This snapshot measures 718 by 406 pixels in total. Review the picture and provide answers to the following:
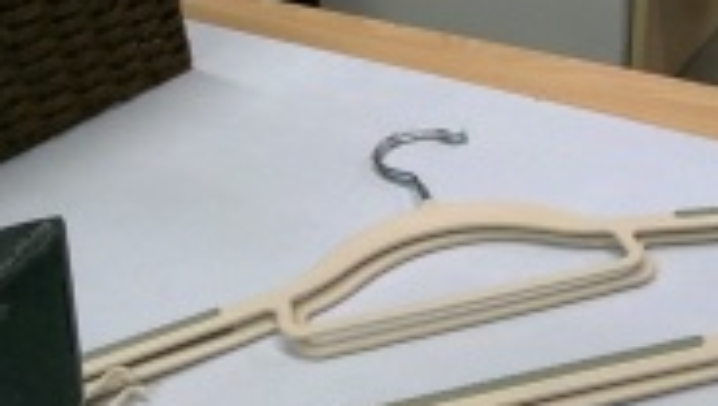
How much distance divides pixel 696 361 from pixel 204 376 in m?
0.19

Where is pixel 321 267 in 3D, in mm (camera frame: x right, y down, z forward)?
(-16, 28, 376)

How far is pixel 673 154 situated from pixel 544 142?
2.59 inches

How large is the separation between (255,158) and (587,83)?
222 millimetres

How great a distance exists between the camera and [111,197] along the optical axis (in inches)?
18.08

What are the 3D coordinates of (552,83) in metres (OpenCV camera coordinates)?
(0.126, -0.078, 0.550)

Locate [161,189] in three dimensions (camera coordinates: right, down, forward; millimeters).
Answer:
(-105, -7, 458)

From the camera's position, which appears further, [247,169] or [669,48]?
[669,48]

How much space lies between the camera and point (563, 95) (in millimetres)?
534

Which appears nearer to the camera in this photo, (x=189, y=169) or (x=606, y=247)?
(x=606, y=247)

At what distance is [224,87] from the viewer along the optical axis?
21.99 inches

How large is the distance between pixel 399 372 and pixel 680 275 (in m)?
0.13

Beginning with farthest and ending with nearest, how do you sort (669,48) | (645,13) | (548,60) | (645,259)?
(669,48), (645,13), (548,60), (645,259)

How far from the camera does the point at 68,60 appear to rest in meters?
0.51

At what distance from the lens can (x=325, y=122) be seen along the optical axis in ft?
1.64

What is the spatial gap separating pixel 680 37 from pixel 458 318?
5.113 ft

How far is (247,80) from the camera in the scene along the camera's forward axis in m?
0.56

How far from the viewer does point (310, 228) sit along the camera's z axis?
1.354 feet

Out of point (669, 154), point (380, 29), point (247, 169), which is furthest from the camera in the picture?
point (380, 29)

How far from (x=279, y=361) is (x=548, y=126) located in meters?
0.21

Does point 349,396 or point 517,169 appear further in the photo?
point 517,169

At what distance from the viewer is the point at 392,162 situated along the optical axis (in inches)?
17.95

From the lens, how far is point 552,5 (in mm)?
1632
